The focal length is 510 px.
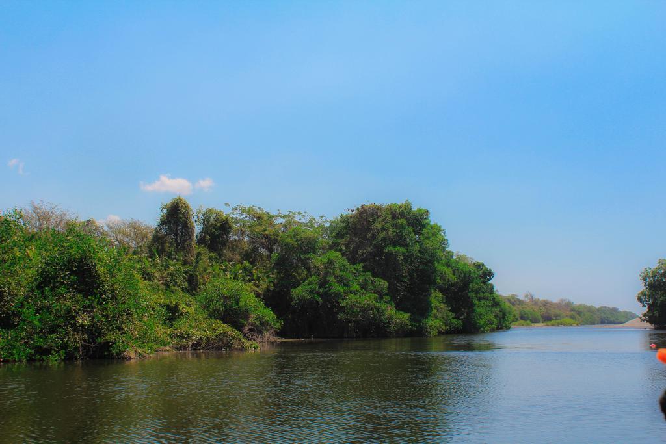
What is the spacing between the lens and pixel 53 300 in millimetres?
23297

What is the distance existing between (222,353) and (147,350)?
4939 mm

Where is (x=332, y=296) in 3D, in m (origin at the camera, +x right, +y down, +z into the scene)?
(-0.03, 6.74, 45.59)

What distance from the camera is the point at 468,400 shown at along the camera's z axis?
1470cm

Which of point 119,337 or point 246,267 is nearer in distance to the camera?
point 119,337

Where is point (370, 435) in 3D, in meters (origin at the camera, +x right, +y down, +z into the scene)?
(0.78, 4.48, 10.59)

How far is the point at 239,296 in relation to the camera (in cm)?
3688

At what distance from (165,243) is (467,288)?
3558 centimetres

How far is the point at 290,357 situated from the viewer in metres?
27.3

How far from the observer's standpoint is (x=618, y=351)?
31859mm

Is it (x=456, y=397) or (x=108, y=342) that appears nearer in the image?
(x=456, y=397)

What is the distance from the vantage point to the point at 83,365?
22.6 metres

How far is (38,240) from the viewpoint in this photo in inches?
1037

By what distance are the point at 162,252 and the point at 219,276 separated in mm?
10630

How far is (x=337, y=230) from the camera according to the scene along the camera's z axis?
5497cm

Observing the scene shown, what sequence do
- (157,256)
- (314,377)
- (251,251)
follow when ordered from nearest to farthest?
1. (314,377)
2. (157,256)
3. (251,251)

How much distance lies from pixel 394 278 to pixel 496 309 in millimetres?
31495

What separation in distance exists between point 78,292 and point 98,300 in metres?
1.01

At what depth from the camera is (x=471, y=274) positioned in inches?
2430

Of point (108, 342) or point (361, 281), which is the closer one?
point (108, 342)

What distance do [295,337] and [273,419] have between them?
36.9 metres

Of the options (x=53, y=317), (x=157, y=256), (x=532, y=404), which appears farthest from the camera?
(x=157, y=256)

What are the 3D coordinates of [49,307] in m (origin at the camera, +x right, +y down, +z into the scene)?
(-13.02, 3.92, 23.23)
